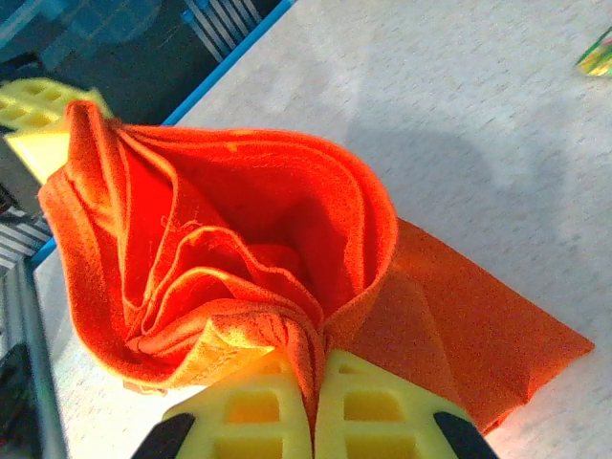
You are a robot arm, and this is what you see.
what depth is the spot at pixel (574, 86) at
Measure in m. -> 0.324
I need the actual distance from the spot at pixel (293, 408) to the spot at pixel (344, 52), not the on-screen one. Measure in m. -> 0.542
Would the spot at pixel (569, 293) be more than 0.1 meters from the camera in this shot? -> Yes.
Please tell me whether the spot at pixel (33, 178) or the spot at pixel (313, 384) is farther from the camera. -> spot at pixel (33, 178)
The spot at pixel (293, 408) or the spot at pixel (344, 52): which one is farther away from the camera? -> spot at pixel (344, 52)
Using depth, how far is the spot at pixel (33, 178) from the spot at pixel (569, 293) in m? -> 0.316
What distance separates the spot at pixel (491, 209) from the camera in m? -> 0.303
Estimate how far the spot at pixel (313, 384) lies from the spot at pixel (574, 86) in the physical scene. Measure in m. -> 0.377
